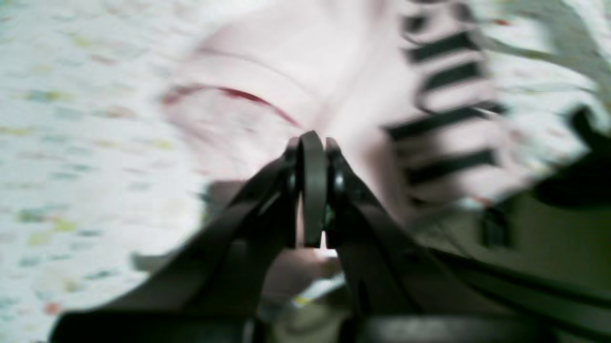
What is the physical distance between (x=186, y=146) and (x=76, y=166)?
3.93 inches

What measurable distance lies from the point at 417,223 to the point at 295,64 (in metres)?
0.171

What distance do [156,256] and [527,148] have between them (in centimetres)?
31.3

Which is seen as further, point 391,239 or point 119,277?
point 119,277

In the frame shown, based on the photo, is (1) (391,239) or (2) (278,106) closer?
(1) (391,239)

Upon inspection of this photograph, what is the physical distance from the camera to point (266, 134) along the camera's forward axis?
221mm

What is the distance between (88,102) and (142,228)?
13.1 centimetres

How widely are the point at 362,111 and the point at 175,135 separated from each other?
164 mm

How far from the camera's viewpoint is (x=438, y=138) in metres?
0.212

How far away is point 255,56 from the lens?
23.6cm

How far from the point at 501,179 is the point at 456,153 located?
41mm

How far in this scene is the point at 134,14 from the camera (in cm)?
25.1

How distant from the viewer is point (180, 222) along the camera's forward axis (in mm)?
215

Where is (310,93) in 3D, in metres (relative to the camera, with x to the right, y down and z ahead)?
(0.000, -0.071, 0.227)

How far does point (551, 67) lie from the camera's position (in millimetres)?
216

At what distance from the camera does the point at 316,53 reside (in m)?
0.233

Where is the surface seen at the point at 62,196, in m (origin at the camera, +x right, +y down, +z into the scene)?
(-0.215, 0.019, 0.221)

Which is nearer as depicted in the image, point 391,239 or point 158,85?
point 391,239

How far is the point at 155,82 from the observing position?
237 mm

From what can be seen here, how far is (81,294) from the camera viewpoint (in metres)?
0.205

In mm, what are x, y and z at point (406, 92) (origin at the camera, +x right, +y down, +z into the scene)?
(82, -69, 220)
